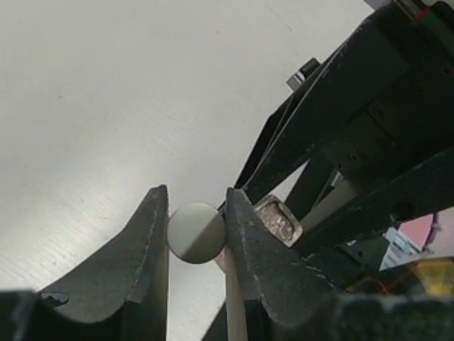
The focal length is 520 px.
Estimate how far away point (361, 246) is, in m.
0.588
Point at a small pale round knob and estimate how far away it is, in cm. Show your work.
Position in the image: (197, 227)
Edge pixels: (196, 203), (196, 263)
Size in pixels = 263 - 203 = 60 px
Real size ≈ 1.4 cm
Distance from the camera = focal length × real size / size in pixels = 520 × 1.4 / 60 = 12.1 cm
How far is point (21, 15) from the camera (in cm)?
54.5
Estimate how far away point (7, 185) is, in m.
0.482
